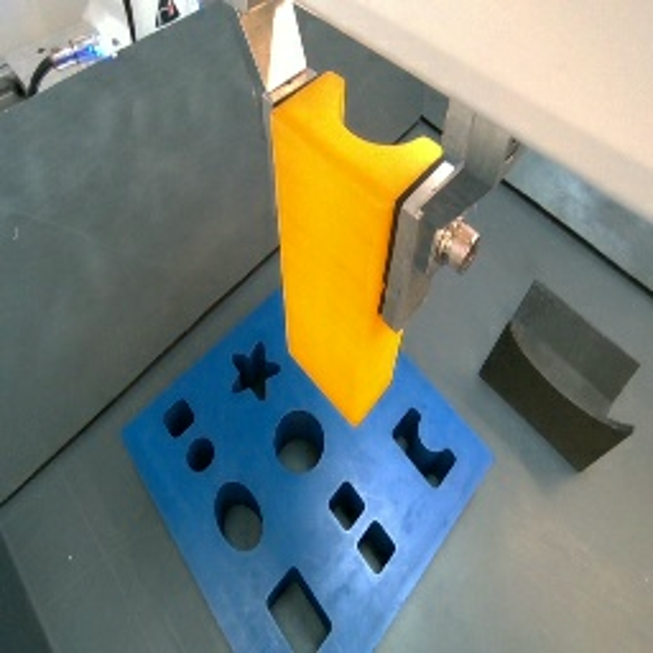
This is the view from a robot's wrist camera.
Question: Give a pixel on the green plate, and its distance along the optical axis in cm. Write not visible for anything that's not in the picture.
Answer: not visible

